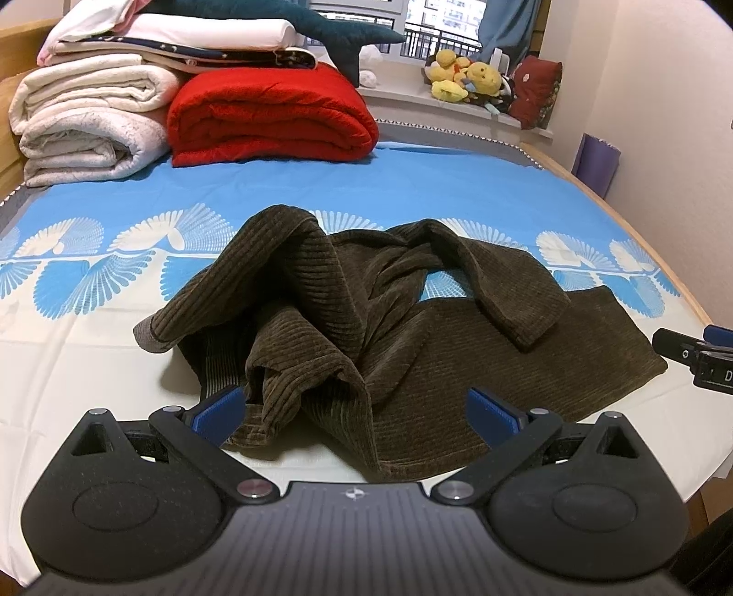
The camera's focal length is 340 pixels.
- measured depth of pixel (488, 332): 19 inches
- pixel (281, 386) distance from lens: 10 inches
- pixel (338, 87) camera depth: 31 inches
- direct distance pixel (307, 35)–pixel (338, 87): 10 inches
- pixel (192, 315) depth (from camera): 11 inches
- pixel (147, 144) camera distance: 27 inches
